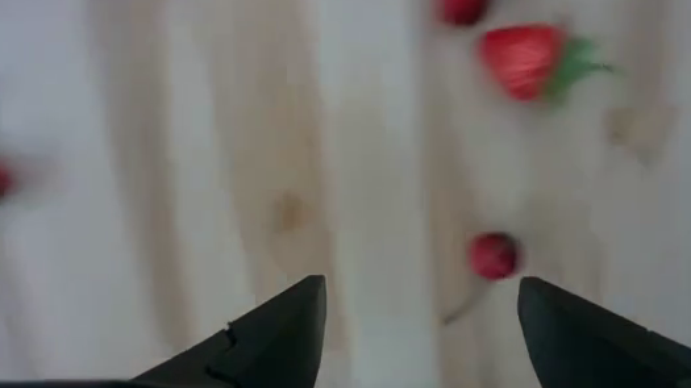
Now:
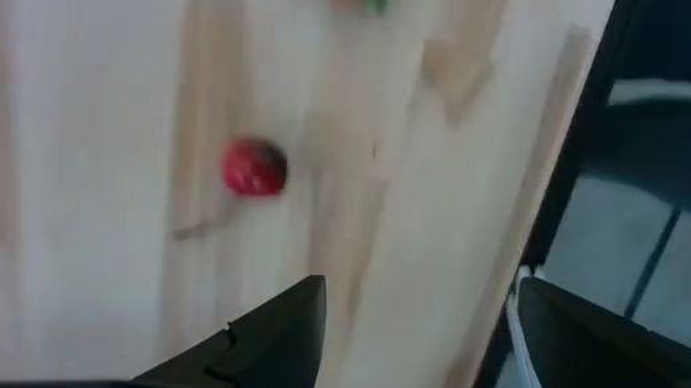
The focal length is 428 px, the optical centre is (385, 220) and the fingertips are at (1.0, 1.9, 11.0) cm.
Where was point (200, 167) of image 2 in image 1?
[452, 265]
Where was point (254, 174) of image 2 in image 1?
[499, 260]
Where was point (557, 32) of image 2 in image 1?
out of view
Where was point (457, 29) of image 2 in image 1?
[632, 92]
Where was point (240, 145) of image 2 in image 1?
[477, 241]
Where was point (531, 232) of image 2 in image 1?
out of view
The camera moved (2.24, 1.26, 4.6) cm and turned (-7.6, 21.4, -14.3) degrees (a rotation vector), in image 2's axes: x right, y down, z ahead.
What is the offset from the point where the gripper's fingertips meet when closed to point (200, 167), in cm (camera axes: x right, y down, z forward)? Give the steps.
Same point in image 1: (452, 265)
Lens distortion: small
Corrected for the turn = (452, 265) rotated by (7.6, -21.4, 14.3) degrees = (285, 203)
Disparity in x = 285 - 200 = 85 px
Pixels from centre = 285 - 385 = -100 px
Depth = (focal length * move right - pixels from centre * move ahead) / disparity = (428 * 2.24 - (-100) * 4.6) / 85 = (958.72 - (-460)) / 85 = 1418.72 / 85 = 16.7 cm
Right of the camera = (x - centre x) * depth / focal length = (200 - 385) * 16.7 / 428 = -7.2 cm
Down from the camera = (y - centre y) * depth / focal length = (167 - 220) * 16.7 / 428 = -2.1 cm
From the fingertips = (right, down, depth) - fingertips = (-7.2, -2.1, 16.7) - (1.0, 1.9, 11.0) = (-8.2, -4.0, 5.7) cm
Is that point where the fingertips would close? no
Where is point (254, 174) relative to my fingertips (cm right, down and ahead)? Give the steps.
Same point in image 1: (499, 260)
Lens distortion: small
Corrected for the turn = (499, 260) rotated by (7.6, -21.4, 14.3) degrees = (332, 209)
Disparity in x = 332 - 254 = 78 px
Pixels from centre = 332 - 385 = -53 px
Depth = (focal length * move right - pixels from centre * move ahead) / disparity = (428 * 2.24 - (-53) * 4.6) / 78 = (958.72 - (-243.8)) / 78 = 1202.52 / 78 = 15.4 cm
Right of the camera = (x - centre x) * depth / focal length = (254 - 385) * 15.4 / 428 = -4.7 cm
Down from the camera = (y - centre y) * depth / focal length = (174 - 220) * 15.4 / 428 = -1.7 cm
From the fingertips = (right, down, depth) - fingertips = (-4.7, -1.7, 15.4) - (1.0, 1.9, 11.0) = (-5.7, -3.6, 4.4) cm
Is that point where the fingertips would close? no
